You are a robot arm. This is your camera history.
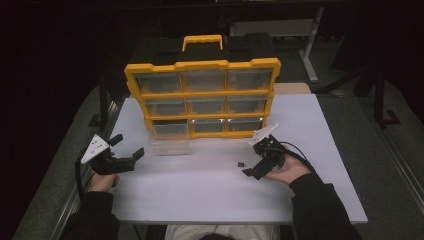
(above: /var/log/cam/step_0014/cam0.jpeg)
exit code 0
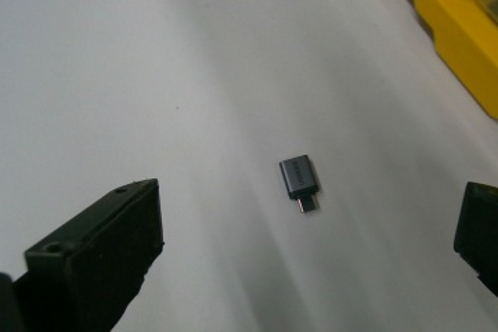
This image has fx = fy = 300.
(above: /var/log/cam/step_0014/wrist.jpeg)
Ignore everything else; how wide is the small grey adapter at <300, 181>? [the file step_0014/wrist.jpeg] 0.6 inches
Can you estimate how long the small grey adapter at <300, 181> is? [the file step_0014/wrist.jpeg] 1.0 inches
